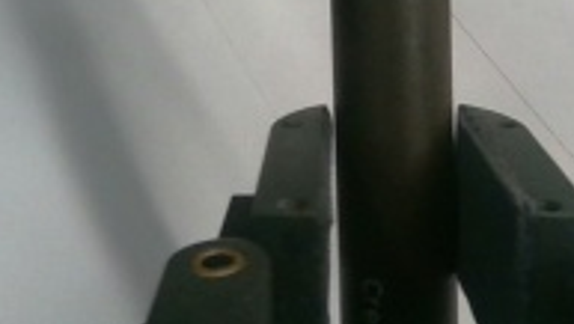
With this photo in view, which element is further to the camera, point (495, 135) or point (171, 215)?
point (171, 215)

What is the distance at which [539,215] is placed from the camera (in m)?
0.069

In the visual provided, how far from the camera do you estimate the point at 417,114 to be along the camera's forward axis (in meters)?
0.087

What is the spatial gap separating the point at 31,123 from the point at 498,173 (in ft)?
0.585

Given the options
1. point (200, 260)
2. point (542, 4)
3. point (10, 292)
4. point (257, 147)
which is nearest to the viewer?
point (200, 260)

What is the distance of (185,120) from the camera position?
0.225 m

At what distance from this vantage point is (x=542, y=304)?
2.78 inches

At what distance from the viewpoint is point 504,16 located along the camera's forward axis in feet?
0.883

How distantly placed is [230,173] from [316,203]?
0.142 meters

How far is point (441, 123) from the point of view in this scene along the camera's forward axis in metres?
0.089

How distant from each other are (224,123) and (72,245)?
6.3 cm

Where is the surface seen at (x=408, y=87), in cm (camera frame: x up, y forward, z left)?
(1.0, 8.7, -1.7)

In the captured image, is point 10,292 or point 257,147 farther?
point 257,147

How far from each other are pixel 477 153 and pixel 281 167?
26mm

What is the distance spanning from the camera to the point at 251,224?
75 mm

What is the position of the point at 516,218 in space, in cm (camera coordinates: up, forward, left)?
(-0.6, 7.1, -2.6)

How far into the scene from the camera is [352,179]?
0.291 ft

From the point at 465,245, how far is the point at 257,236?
0.030m

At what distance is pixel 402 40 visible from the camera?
0.087 meters

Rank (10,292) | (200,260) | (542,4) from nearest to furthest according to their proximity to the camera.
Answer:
(200,260)
(10,292)
(542,4)

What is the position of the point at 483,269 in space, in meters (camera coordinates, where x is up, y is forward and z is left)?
(-0.014, 0.081, -0.025)

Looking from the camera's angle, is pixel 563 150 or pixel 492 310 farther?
pixel 563 150
